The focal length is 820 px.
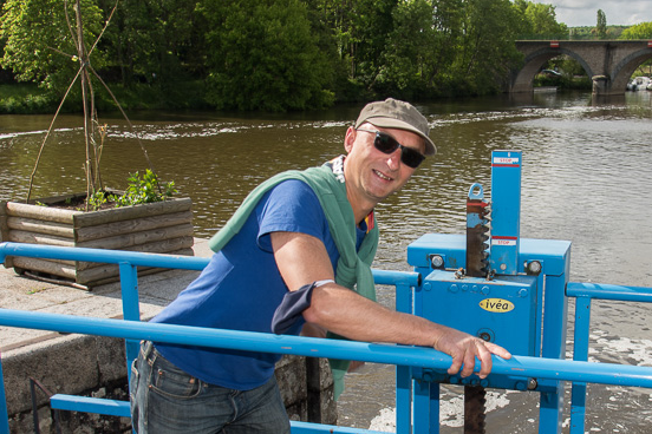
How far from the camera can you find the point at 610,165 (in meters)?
24.7

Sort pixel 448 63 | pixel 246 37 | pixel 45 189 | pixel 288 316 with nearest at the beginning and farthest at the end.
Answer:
pixel 288 316 → pixel 45 189 → pixel 246 37 → pixel 448 63

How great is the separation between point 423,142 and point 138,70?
146 feet

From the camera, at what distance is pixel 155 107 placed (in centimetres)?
4426

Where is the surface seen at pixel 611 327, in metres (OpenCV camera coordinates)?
(3.68, 1.42, 10.24)

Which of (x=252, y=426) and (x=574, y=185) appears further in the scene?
(x=574, y=185)

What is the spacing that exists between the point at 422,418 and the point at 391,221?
1350cm

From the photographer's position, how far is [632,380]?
186 centimetres

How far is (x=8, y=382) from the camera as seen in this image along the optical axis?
4.45 m

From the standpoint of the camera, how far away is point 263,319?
7.63 feet

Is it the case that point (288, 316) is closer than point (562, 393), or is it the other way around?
point (288, 316)

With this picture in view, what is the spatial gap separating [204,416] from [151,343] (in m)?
0.27

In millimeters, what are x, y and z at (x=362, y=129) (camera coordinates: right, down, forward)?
(105, -242, 2322)

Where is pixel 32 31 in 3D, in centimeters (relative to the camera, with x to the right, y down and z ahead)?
(-1287, -815, 3938)

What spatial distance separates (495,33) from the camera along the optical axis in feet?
213

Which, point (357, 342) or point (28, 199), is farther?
point (28, 199)

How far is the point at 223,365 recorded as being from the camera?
2.33 m

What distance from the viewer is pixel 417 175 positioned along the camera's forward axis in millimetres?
21860

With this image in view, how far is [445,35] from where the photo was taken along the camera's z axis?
60.9 meters

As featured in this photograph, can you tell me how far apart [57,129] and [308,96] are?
15.9 meters

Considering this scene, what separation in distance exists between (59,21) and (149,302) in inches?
1371

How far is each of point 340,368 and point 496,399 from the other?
21.2 feet

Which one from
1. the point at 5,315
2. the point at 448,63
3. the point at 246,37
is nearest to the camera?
the point at 5,315
